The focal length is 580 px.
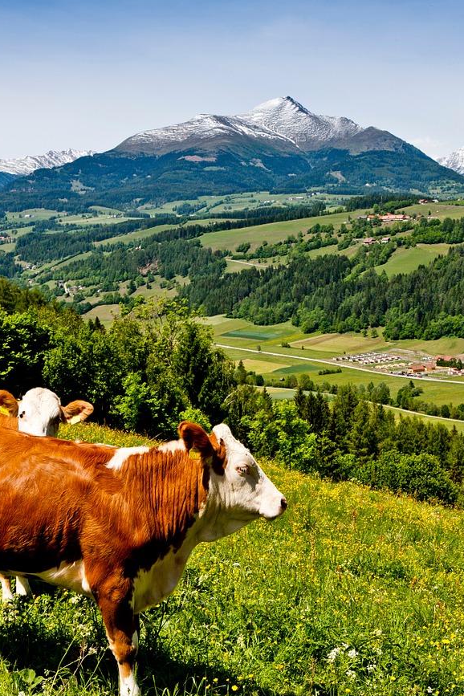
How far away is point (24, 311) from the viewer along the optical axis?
6703 centimetres

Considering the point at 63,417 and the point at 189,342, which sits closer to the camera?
the point at 63,417

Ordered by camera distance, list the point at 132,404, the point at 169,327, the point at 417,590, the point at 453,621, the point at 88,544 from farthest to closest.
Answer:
the point at 169,327 → the point at 132,404 → the point at 417,590 → the point at 453,621 → the point at 88,544

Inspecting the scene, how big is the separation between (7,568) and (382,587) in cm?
550

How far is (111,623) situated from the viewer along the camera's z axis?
4454 mm

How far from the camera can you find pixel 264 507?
4.80 metres

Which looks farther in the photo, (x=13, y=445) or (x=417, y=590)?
(x=417, y=590)

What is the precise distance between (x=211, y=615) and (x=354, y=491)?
11077mm

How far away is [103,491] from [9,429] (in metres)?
1.09

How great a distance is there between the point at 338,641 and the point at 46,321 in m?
68.1

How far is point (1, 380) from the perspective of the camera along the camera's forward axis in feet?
163

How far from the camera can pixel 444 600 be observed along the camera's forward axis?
25.5 feet

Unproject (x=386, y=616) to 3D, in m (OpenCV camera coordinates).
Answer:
(1.90, 3.30, 6.70)

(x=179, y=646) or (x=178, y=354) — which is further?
(x=178, y=354)

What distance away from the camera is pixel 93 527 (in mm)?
4501

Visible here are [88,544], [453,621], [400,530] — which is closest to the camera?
[88,544]

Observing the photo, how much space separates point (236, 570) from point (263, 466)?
11.8 meters

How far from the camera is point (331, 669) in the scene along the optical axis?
5220mm

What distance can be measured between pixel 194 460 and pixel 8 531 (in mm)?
1538

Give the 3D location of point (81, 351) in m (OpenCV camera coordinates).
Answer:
(-15.08, 0.55, 59.43)

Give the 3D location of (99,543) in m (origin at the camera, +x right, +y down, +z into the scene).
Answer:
(-1.04, 1.55, 4.49)

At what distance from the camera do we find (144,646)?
5470 millimetres

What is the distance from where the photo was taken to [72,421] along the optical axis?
7.07 metres
